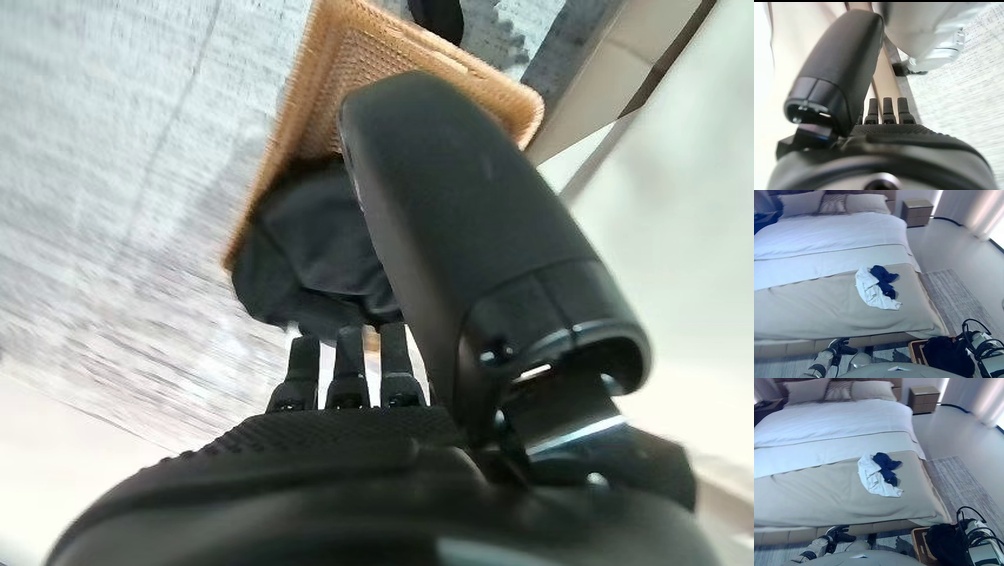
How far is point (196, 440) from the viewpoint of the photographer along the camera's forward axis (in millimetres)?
1191
